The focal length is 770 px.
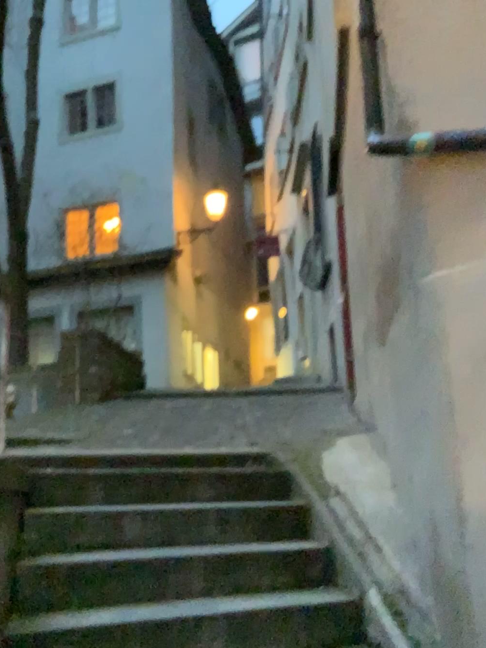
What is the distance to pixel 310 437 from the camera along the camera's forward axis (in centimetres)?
454

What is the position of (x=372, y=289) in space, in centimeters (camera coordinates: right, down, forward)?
(67, -18, 404)

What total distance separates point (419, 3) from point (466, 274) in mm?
1078

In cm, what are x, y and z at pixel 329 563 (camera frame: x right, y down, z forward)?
(38, 105, 337)

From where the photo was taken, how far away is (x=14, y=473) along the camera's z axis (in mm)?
2668

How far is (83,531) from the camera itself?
323 cm

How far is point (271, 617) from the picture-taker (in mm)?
2943

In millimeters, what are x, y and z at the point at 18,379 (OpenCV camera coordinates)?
(-1150, 284, 3905)

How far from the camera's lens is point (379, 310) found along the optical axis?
13.2ft

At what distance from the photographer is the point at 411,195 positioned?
119 inches

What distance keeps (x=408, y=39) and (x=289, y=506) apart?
2.18 meters

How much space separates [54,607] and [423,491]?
1.40 m

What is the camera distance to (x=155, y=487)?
3837 millimetres

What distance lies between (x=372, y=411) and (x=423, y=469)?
1.57m

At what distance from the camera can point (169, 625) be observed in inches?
109

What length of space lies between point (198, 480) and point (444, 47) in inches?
93.1

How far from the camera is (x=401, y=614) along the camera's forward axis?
3013 millimetres
